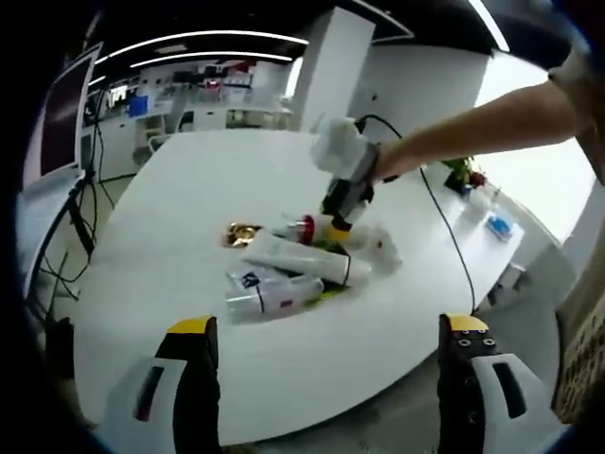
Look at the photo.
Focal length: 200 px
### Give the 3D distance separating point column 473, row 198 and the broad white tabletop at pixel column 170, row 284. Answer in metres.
Around 1.028 m

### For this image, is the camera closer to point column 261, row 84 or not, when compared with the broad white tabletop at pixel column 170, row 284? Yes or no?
No

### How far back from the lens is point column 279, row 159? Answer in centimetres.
Around 65.4 cm

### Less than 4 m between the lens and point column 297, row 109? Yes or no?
Yes

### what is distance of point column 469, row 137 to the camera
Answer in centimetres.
Around 18.1 cm

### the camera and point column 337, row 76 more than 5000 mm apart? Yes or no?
No

